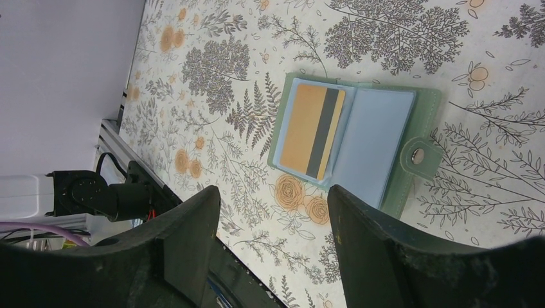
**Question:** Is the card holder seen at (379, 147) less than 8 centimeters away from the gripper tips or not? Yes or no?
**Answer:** No

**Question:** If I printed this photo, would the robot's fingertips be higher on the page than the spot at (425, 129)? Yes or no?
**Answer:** No

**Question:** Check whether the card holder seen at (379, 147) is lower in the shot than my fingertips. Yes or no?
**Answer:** No

